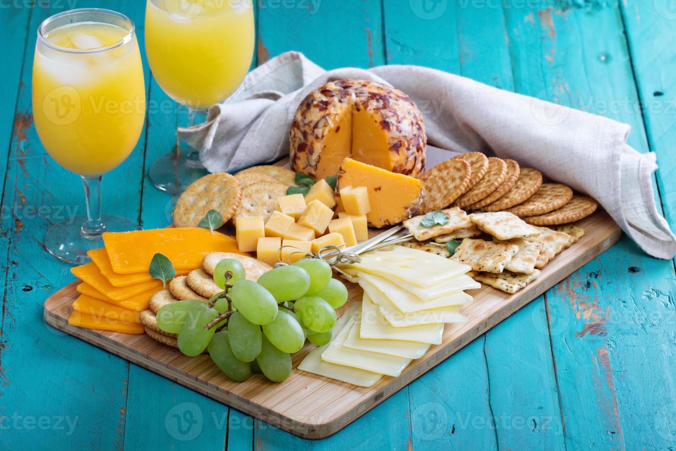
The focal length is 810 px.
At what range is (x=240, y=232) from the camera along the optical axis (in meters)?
2.12

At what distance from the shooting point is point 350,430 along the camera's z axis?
68.6 inches

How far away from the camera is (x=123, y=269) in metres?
1.97

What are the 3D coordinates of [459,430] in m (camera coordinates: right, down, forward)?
(0.26, 0.44, 1.75)

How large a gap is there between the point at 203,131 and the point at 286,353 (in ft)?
3.33

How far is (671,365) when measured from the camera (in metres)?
1.92

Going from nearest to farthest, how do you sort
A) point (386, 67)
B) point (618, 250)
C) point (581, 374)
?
1. point (581, 374)
2. point (618, 250)
3. point (386, 67)

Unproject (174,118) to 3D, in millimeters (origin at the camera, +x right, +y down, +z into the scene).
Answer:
(-572, -372, 2826)

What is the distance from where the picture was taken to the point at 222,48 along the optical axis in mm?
2344

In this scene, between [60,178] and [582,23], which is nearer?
[60,178]

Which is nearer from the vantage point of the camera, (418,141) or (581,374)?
(581,374)

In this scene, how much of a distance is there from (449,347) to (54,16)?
1.28 m

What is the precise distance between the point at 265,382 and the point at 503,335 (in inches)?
24.2

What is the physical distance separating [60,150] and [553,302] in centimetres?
134

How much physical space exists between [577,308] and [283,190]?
89cm

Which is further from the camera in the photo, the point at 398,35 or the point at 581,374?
the point at 398,35

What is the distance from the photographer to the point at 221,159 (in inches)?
103

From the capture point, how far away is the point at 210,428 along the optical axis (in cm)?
175

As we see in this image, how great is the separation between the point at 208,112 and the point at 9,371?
1.03m

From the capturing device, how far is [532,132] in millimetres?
2443

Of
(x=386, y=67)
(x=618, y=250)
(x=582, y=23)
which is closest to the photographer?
(x=618, y=250)

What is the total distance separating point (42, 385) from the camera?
1846 mm

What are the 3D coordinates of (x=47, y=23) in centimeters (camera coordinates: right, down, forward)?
(-72, -50, 202)
